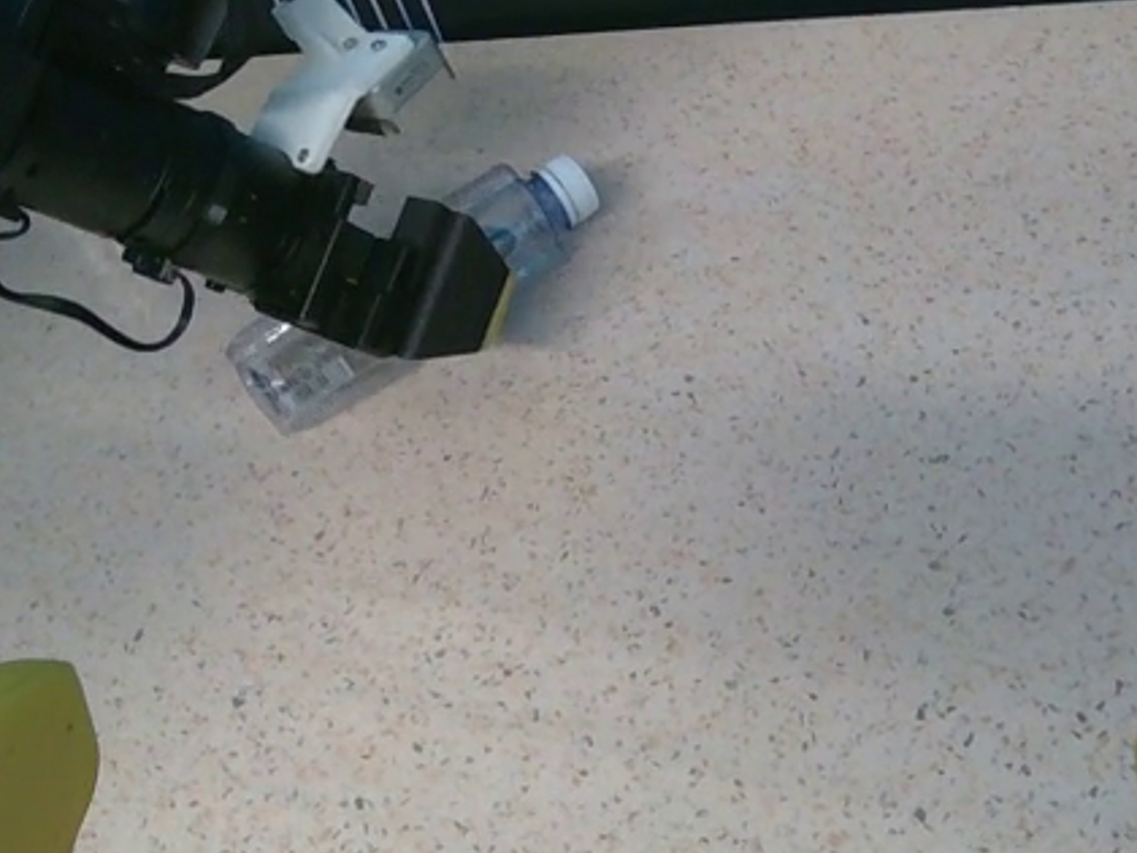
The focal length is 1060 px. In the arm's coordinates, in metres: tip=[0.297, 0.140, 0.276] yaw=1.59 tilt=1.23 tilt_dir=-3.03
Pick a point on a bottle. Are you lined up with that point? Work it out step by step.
Bottle: pixel (301, 377)
Where the gripper would land if lowered straight down: below the picture
Offset right in the picture: about -0.199 m
Offset up in the picture: about 0.264 m
Picture right, in the arm's axes = (cos(yaw), sin(yaw)) = (cos(1.59), sin(1.59)) = (-0.019, 1.000)
Picture up, in the arm's axes = (-sin(yaw), cos(yaw)) = (-1.000, -0.019)
Move = offset right * picture right + offset up * picture up = -0.199 * (-0.019, 1.000) + 0.264 * (-1.000, -0.019) = (-0.260, -0.204) m
New position = tip + move = (0.297, 0.140) + (-0.260, -0.204) = (0.037, -0.064) m
Length of the move = sqrt((-0.260)^2 + (-0.204)^2) = 0.330 m
Lined up (within 0.02 m)? 0.330 >= 0.02, so no
